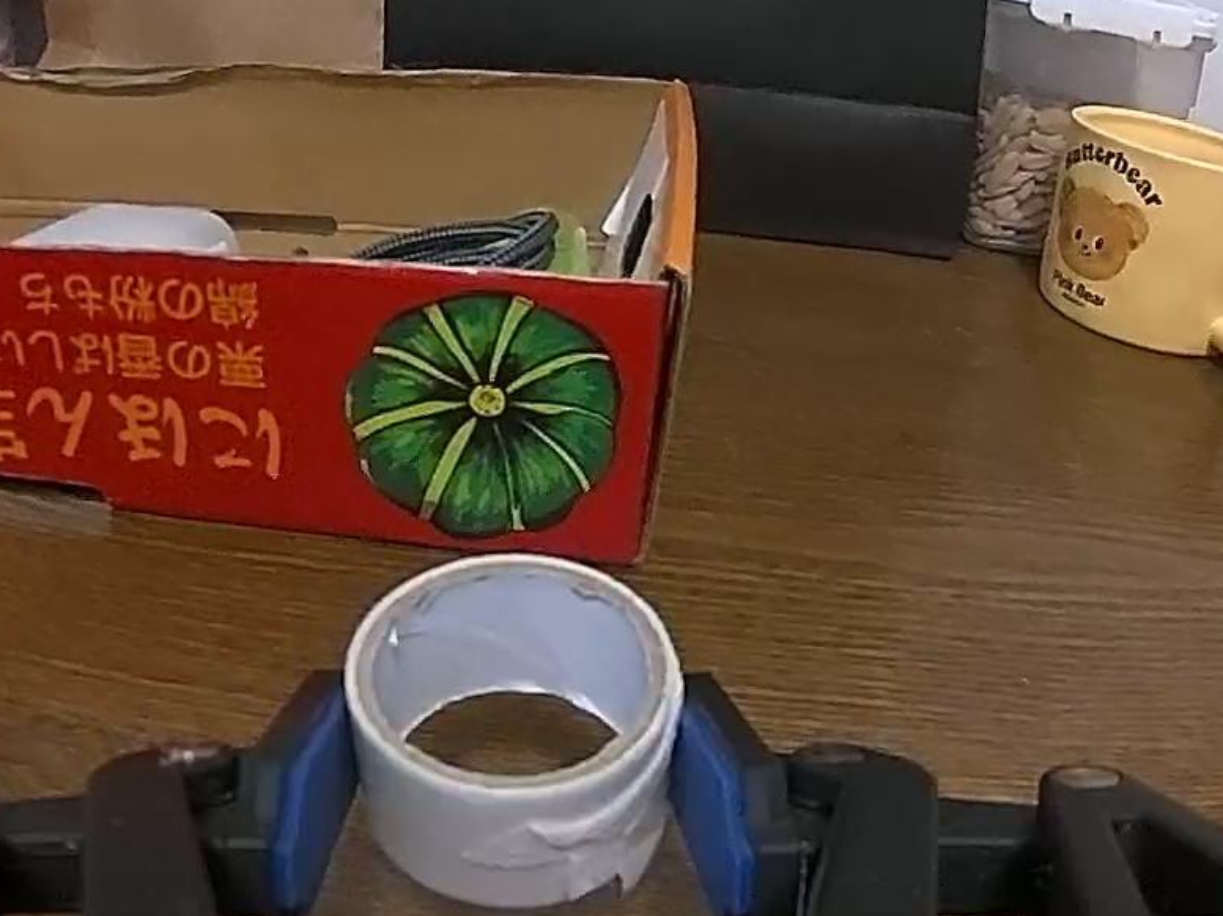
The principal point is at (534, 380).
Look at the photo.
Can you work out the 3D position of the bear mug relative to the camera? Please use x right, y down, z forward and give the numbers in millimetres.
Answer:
(242, -77, 379)
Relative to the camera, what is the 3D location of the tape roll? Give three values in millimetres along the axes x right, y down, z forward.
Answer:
(-1, 26, 155)
